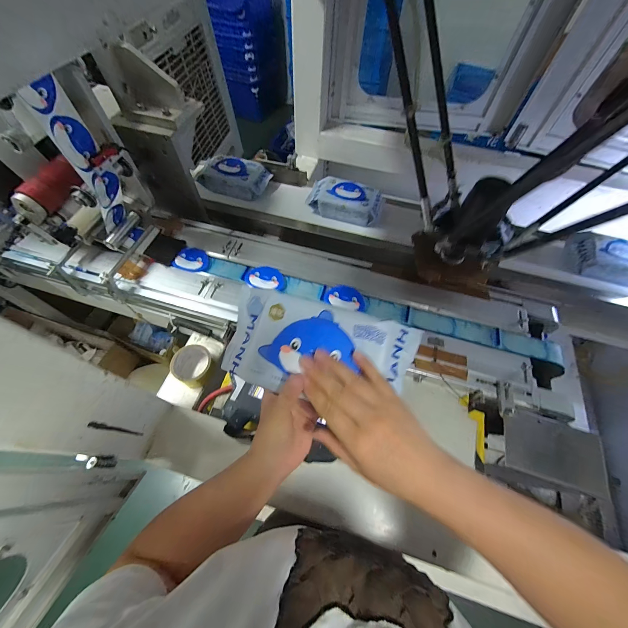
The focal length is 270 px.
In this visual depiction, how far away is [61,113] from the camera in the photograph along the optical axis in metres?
0.42

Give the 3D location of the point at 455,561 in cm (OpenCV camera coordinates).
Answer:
(20.9, 36.5, 40.6)

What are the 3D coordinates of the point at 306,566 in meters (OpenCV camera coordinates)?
(-0.006, 0.209, 0.227)

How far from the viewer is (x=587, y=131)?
462 millimetres

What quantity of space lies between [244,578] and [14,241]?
89.6cm

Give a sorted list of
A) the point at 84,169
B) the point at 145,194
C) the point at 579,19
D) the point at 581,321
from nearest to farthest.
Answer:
the point at 84,169 < the point at 145,194 < the point at 579,19 < the point at 581,321

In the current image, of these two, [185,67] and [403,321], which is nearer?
[403,321]

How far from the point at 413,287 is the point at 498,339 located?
212 millimetres

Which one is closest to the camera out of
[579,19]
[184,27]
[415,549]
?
[415,549]

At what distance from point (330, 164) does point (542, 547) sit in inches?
48.08

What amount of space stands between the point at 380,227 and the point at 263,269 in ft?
1.19

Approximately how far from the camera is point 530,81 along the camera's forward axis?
80.8 cm

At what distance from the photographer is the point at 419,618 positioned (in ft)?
0.66

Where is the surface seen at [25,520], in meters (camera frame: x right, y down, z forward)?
(-0.303, 0.217, 0.289)

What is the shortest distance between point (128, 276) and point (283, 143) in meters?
1.60

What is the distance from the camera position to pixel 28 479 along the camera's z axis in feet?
0.92

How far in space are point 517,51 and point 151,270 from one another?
1159 mm

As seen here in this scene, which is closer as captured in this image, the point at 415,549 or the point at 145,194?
the point at 415,549

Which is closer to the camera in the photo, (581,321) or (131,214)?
(131,214)

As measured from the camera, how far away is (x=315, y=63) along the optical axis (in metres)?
0.80

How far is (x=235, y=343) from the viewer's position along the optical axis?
34.3 centimetres

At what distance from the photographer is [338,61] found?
0.85 meters

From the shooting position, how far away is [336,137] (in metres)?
0.96
